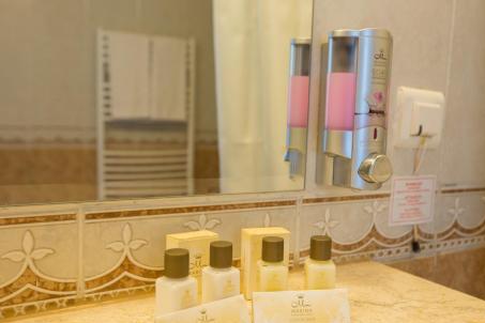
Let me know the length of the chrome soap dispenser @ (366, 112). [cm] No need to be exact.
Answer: approx. 18 centimeters
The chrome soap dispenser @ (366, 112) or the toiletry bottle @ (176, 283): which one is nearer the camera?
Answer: the toiletry bottle
